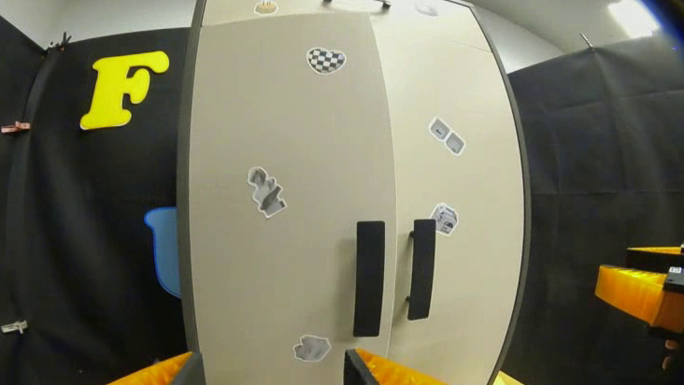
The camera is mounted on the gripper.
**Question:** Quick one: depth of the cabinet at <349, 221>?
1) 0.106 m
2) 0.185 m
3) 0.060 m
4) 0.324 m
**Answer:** 4) 0.324 m

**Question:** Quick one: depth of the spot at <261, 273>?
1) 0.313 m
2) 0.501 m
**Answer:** 1) 0.313 m

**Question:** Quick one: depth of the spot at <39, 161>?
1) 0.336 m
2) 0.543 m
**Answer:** 2) 0.543 m

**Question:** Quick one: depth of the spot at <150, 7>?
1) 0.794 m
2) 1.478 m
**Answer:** 1) 0.794 m

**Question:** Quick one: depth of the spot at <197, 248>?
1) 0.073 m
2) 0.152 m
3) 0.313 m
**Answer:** 3) 0.313 m

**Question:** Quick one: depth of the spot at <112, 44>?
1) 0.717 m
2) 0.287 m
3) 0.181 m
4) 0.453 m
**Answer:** 1) 0.717 m

